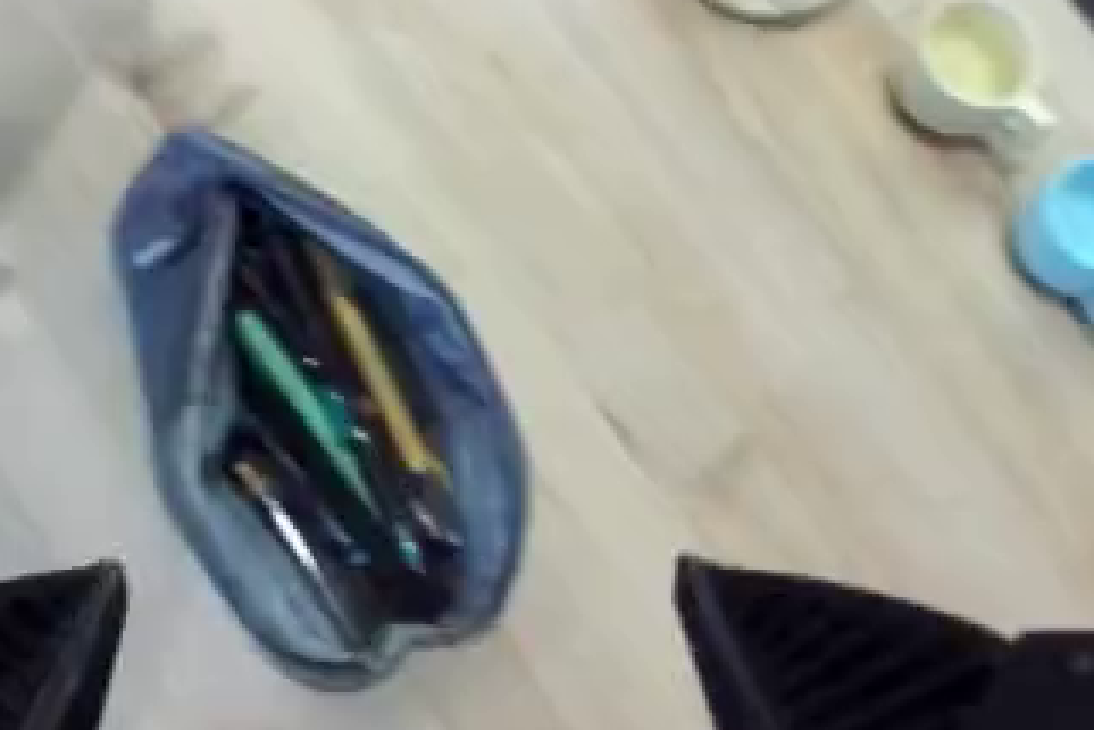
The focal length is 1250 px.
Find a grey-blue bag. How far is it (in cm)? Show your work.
Position in the image: (178, 226)
Endpoints: (178, 134), (433, 644)
Size in the image = √((433 − 178)² + (644 − 134)²) = 570 px
Physical size ≈ 21.8 cm
Depth = focal length × physical size ÷ size in the image = 1250 × 21.8 ÷ 570 = 47.8 cm
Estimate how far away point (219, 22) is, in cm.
56.2
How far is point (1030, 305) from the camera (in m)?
0.565
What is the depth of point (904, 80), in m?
0.563
